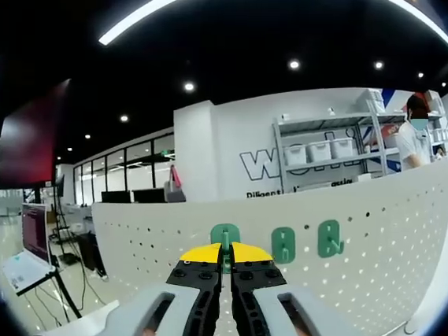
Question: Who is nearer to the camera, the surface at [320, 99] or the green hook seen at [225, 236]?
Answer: the green hook seen at [225, 236]

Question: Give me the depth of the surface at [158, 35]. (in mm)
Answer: 1541 millimeters

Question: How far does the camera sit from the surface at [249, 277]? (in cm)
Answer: 6.7 centimeters

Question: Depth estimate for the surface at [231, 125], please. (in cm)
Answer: 274.7 centimeters

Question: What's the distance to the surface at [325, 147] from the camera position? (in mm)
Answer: 1766 millimeters

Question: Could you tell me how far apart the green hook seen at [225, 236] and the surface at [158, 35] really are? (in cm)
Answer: 245.7 centimeters

